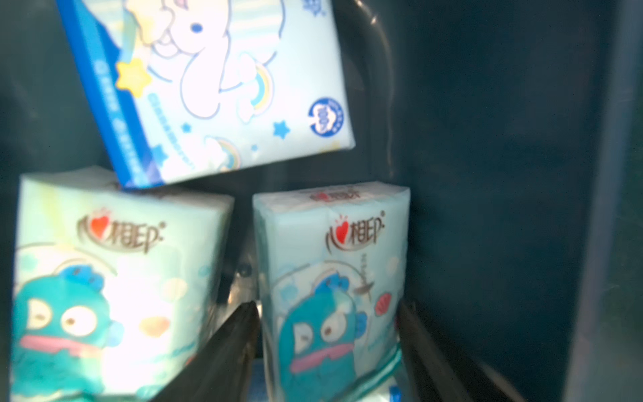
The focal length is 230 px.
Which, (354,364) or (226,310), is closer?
(354,364)

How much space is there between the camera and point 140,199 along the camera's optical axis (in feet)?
0.20

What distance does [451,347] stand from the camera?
0.06m

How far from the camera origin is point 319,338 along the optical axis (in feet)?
0.23

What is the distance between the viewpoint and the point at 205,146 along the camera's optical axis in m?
0.06

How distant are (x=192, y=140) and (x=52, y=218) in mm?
39

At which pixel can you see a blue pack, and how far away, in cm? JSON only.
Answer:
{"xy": [330, 257], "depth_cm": 6.8}

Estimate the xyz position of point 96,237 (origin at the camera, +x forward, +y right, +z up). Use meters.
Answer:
(0.060, -0.059, -0.010)

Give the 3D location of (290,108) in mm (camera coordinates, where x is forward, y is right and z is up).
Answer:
(68, -9, 24)

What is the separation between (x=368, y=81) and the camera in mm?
93

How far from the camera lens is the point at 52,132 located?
8.1 centimetres

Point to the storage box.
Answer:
(486, 174)

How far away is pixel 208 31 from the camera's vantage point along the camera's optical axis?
60 mm

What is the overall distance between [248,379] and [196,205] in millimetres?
58

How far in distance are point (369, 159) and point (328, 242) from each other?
4.6cm

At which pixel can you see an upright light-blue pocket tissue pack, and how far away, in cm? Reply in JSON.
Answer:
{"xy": [330, 278], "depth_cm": 6.9}

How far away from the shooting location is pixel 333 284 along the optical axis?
6.9 cm

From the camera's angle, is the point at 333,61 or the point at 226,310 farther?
the point at 226,310

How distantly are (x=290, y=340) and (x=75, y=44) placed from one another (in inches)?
3.60
